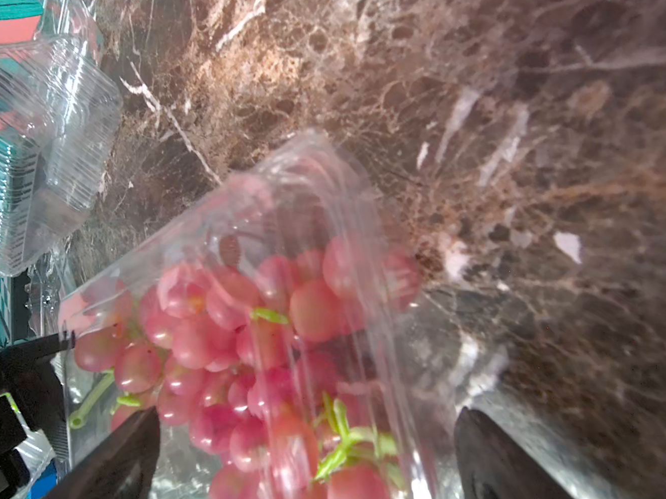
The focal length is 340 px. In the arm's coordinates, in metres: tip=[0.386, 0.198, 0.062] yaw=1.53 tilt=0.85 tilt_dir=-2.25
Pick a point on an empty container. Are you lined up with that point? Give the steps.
Empty container: pixel (4, 147)
Where the gripper would land if lowered straight down: (390, 373)
Gap right in the picture ≈ -0.220 m
Gap up in the picture ≈ 0.099 m
Picture right, in the arm's axes = (cos(yaw), sin(yaw)) = (cos(1.53), sin(1.53)) = (0.041, 0.999)
Picture up, in the arm's axes = (-sin(yaw), cos(yaw)) = (-0.999, 0.041)
Move = gap right × picture right + gap up × picture up = -0.220 × (0.041, 0.999) + 0.099 × (-0.999, 0.041) = (-0.108, -0.216) m
New position = tip + move = (0.386, 0.198) + (-0.108, -0.216) = (0.278, -0.018) m
Length of the move = √((-0.108)² + (-0.216)²) = 0.241 m
Lined up (within 0.02 m)? 0.241 ≥ 0.02, so no
